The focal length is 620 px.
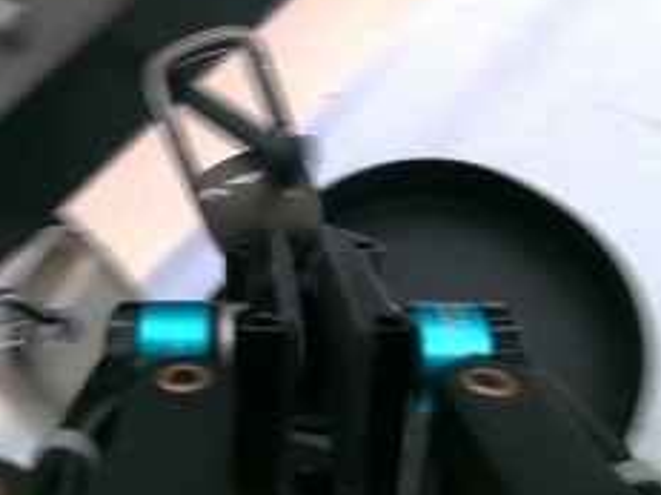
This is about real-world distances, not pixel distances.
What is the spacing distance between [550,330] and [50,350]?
21.6 cm

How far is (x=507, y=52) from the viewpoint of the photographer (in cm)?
33.9

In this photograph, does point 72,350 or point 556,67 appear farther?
point 556,67

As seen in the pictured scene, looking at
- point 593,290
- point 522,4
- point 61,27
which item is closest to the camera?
point 593,290

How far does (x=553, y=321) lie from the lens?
271 mm

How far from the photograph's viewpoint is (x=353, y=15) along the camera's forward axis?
14.87 inches

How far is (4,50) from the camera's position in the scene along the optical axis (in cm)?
132.1

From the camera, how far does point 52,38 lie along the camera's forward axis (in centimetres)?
132.2

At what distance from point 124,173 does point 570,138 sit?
9.13 inches

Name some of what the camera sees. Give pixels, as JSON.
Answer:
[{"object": "metal carabiner", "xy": [238, 135]}]

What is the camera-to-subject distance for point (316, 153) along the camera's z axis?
1.053 ft

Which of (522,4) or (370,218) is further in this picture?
(522,4)

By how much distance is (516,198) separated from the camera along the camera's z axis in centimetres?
27.9

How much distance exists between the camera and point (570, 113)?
31.9cm

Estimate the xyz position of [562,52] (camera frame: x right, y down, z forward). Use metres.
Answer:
(0.116, -0.099, 0.337)

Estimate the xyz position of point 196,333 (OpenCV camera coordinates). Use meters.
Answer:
(-0.018, 0.011, 0.081)

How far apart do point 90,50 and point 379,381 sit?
2.94 inches

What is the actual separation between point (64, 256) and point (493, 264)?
0.205 metres
